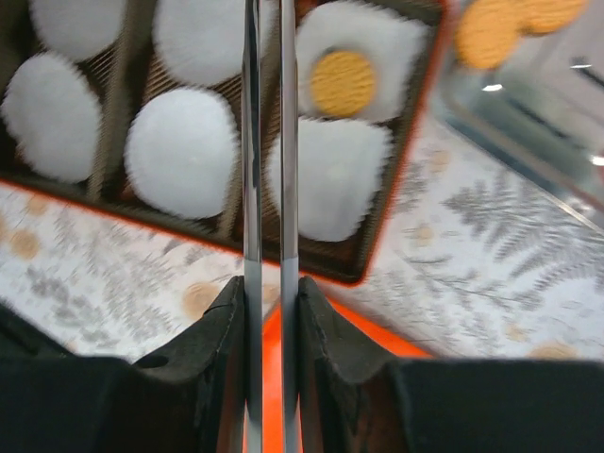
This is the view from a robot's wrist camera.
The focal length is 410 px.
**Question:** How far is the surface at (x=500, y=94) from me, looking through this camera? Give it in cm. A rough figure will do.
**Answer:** 32cm.

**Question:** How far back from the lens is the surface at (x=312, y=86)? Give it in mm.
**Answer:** 309mm.

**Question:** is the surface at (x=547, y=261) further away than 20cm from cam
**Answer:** Yes.

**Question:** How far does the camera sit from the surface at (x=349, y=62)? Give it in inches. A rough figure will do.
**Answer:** 12in.

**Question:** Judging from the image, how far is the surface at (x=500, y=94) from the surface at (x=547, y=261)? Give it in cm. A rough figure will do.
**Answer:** 14cm.

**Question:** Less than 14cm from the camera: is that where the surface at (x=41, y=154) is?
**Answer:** No.

